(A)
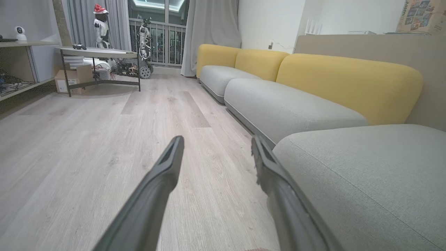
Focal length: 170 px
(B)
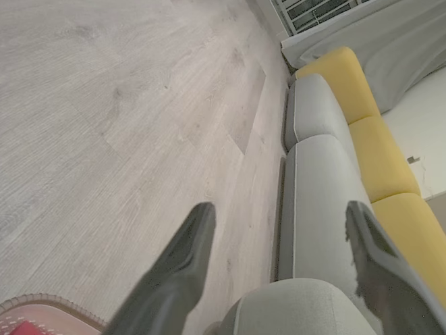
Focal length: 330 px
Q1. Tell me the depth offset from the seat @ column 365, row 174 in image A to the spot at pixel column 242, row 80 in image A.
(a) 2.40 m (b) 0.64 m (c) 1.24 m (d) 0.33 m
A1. (c) 1.24 m

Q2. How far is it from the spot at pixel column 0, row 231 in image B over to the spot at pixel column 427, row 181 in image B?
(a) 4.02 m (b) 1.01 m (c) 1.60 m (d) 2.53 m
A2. (d) 2.53 m

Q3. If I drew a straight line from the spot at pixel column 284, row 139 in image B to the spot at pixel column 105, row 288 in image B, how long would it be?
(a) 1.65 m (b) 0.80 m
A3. (a) 1.65 m

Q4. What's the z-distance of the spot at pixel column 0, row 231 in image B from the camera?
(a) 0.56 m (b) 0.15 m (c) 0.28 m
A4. (a) 0.56 m

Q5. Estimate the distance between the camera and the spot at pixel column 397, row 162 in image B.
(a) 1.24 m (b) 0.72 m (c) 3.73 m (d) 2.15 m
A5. (d) 2.15 m

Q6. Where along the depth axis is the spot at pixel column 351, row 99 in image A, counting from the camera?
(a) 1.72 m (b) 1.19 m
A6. (b) 1.19 m

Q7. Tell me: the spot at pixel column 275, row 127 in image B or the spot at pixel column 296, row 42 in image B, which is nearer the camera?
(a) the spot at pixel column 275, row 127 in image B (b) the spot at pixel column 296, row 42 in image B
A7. (a) the spot at pixel column 275, row 127 in image B

